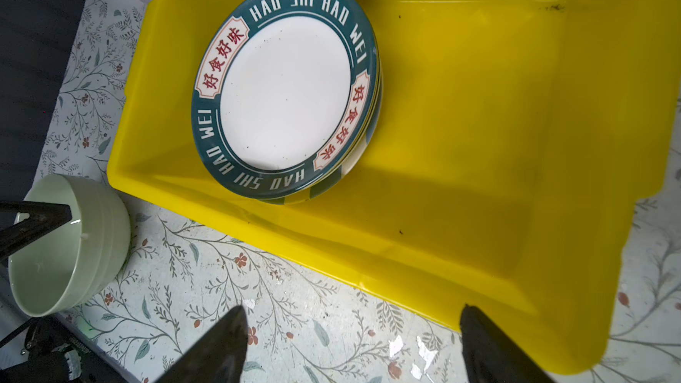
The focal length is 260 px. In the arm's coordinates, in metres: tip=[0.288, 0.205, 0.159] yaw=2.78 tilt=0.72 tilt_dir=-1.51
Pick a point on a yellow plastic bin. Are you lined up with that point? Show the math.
Yellow plastic bin: pixel (480, 208)
Spot straight below the gripper: (384, 290)
Offset right in the picture ≈ 0.062 m
Offset up in the picture ≈ 0.044 m
Picture right, in the arm's axes = (cos(yaw), sin(yaw)) = (cos(2.78), sin(2.78)) = (-0.935, 0.354)
Picture up, in the arm's axes = (-sin(yaw), cos(yaw)) = (-0.354, -0.935)
Move = offset right × picture right + offset up × picture up = 0.062 × (-0.935, 0.354) + 0.044 × (-0.354, -0.935) = (-0.074, -0.019) m
Target = tip + move = (0.288, 0.205) + (-0.074, -0.019) = (0.214, 0.186) m
Distance to move = √((-0.074)² + (-0.019)²) = 0.076 m
Lined up (within 0.02 m)? 0.076 ≥ 0.02, so no
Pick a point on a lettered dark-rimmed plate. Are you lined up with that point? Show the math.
Lettered dark-rimmed plate: pixel (288, 72)
Spot straight below the gripper: (384, 290)
Offset right in the picture ≈ -0.106 m
Offset up in the picture ≈ 0.172 m
Picture right, in the arm's axes = (cos(yaw), sin(yaw)) = (cos(2.78), sin(2.78)) = (-0.935, 0.354)
Picture up, in the arm's axes = (-sin(yaw), cos(yaw)) = (-0.354, -0.935)
Move = offset right × picture right + offset up × picture up = -0.106 × (-0.935, 0.354) + 0.172 × (-0.354, -0.935) = (0.038, -0.198) m
Target = tip + move = (0.288, 0.205) + (0.038, -0.198) = (0.326, 0.007) m
Distance to move = √(0.038² + (-0.198)²) = 0.202 m
Lined up (within 0.02 m)? 0.202 ≥ 0.02, so no
